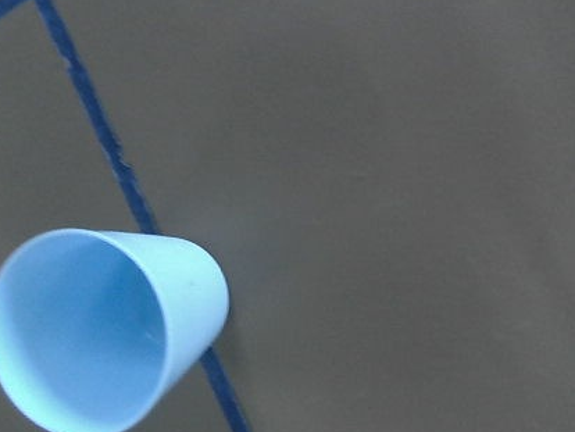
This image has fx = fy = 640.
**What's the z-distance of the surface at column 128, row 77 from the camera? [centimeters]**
32.0 centimeters or so.

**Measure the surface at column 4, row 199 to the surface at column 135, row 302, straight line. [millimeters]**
Best guess: 93 millimeters.

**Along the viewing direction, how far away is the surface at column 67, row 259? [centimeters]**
I'd estimate 27.3 centimeters.

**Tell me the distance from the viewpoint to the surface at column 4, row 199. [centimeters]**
Close to 34.2 centimeters.

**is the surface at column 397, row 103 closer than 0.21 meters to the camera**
nope

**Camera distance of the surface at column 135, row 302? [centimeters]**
It's about 31.6 centimeters away.

